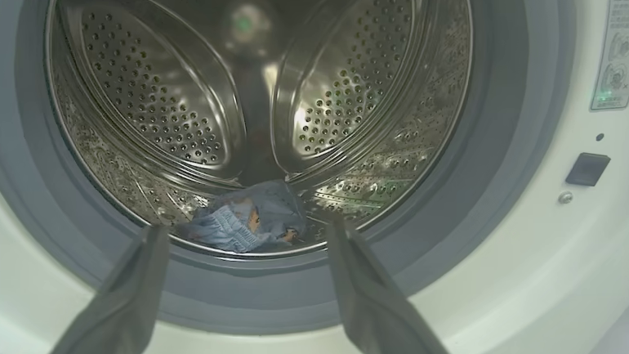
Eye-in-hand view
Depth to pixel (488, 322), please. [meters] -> 0.328 m
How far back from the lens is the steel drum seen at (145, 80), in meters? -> 0.533 m
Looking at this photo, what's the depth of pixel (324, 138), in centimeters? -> 62.8 cm
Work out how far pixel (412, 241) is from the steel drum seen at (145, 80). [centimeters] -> 42.1 cm
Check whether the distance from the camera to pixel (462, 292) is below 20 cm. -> no
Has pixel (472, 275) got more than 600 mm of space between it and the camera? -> no
